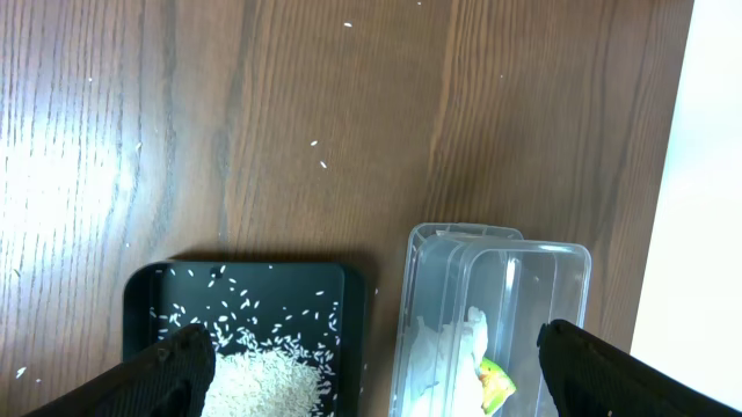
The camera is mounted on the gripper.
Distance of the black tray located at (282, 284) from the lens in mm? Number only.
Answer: 348
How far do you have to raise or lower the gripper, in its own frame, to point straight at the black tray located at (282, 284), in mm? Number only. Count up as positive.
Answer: -143
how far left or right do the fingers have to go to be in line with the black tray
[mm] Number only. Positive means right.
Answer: -84
